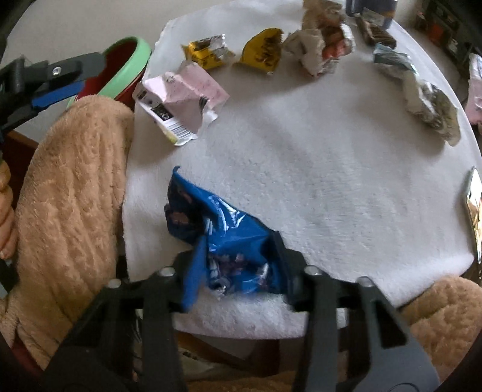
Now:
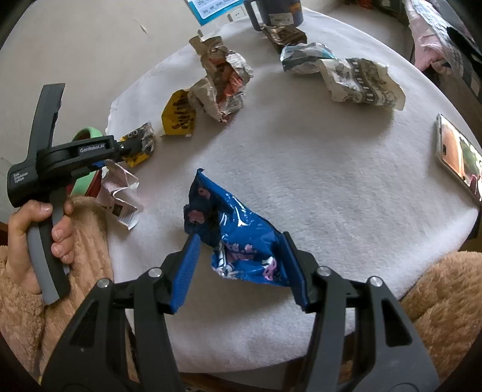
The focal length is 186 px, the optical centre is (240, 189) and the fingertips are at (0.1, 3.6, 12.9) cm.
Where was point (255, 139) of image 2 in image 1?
[339, 106]
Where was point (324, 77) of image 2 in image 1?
[406, 86]
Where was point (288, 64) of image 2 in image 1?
[377, 59]
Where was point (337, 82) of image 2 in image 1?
[419, 97]
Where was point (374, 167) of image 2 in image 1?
[424, 180]
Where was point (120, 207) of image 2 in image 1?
[169, 114]
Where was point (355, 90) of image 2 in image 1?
[429, 111]
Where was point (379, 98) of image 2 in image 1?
[443, 128]
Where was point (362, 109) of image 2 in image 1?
[425, 128]
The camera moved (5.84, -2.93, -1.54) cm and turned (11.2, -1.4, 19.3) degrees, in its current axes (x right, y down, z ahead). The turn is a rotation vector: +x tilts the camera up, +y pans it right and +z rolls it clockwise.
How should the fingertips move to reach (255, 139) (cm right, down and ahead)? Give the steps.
Match in image 1: (339, 106)
Lens distortion: too large to triangulate
Depth by eye ≈ 17.9 cm
Right of the camera ≈ 1.5 cm
Down from the camera ≈ -5.0 cm
Offset = (right, down, depth) - fingertips = (1.5, -5.0, 17.9) - (0.1, 3.6, 12.9) = (1.4, -8.6, 5.0) cm
Between the fingers? no
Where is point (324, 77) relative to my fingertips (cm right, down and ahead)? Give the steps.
Match in image 1: (406, 86)
Lens distortion: too large to triangulate
Depth by eye ≈ 15.7 cm
Right of the camera ≈ 9.0 cm
Down from the camera ≈ -12.0 cm
Offset = (right, down, depth) - fingertips = (9.0, -12.0, 15.7) - (0.1, 3.6, 12.9) = (8.9, -15.6, 2.8) cm
Between the fingers? no
